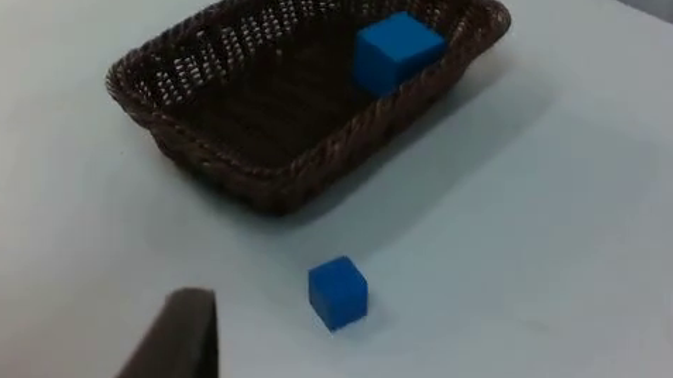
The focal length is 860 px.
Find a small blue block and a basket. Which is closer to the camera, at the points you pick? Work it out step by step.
Small blue block: at (337, 288), depth ≈ 52.1 cm
Basket: at (244, 93), depth ≈ 70.9 cm
Compare the depths: 52.1 < 70.9
Closer to the camera: small blue block
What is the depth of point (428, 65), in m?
0.662
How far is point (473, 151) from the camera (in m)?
0.657
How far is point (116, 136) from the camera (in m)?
0.688
